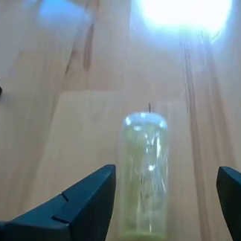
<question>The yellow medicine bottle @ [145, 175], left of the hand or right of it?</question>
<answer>Easy: left.</answer>
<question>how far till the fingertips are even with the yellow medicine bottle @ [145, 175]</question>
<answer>Close to 2.1 cm.</answer>
